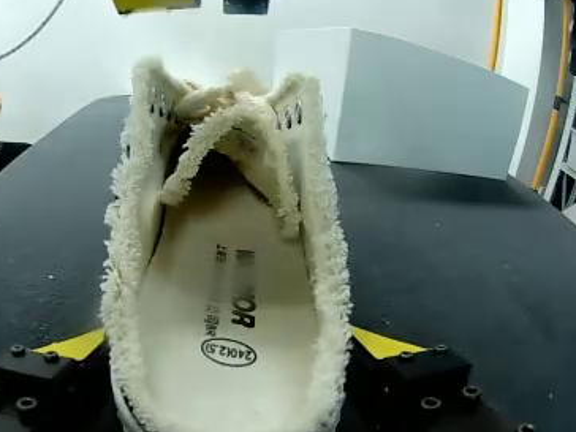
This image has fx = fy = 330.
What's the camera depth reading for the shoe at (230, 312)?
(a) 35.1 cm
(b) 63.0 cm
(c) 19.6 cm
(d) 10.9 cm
d
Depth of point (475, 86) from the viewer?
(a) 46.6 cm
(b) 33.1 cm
b
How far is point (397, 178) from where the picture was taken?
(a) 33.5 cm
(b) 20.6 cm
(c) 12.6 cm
a
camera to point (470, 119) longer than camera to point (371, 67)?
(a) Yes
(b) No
a
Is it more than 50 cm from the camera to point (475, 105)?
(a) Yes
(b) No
b
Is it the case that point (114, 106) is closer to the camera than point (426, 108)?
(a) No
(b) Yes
a
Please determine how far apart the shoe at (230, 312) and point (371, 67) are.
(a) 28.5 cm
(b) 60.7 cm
a
